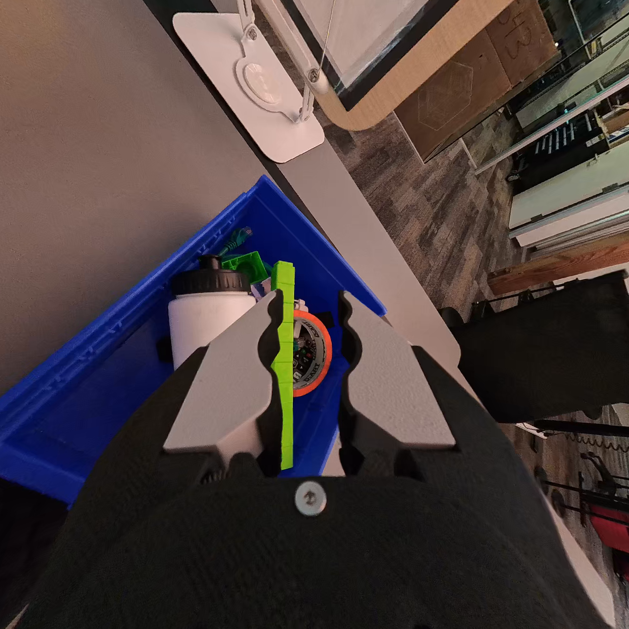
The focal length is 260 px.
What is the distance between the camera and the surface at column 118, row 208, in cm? 27.3
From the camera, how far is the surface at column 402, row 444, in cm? 6.3
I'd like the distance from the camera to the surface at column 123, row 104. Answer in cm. 29.7
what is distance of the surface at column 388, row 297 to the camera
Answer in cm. 50.9
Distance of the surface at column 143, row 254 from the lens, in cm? 27.8
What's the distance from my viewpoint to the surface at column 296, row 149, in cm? 44.1
